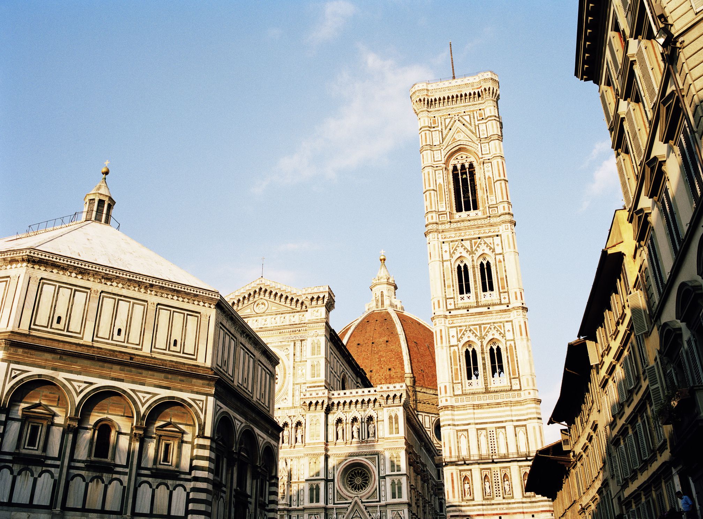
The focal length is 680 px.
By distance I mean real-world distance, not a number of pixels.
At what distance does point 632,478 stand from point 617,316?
4851 millimetres

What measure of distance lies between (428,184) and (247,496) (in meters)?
39.1

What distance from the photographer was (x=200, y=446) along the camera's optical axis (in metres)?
22.2

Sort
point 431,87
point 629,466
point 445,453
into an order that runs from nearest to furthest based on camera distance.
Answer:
1. point 629,466
2. point 445,453
3. point 431,87

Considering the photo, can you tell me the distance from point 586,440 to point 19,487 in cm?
2049

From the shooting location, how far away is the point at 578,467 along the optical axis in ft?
99.1

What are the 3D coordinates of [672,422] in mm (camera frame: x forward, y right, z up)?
(13984, 6655, -3385)

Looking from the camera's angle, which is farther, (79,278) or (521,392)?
(521,392)

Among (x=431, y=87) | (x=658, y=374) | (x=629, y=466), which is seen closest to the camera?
(x=658, y=374)

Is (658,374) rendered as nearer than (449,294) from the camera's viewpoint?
Yes

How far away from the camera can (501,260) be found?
182 feet

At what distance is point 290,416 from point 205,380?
30.4 meters

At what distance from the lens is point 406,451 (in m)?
49.4

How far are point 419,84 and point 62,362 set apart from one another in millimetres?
51018

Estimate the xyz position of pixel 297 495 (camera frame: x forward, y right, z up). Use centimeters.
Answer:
(4975, -398, -1739)

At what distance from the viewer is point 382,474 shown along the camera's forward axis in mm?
48625

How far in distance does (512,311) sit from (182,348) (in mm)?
34901

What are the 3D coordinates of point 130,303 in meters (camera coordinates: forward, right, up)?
(23.55, -7.71, -1.53)

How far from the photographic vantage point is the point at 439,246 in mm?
57031

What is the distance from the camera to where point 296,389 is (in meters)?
53.5

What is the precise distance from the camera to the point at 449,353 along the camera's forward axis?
2098 inches

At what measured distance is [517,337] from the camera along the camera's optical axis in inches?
2056

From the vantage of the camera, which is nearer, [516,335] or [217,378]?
[217,378]
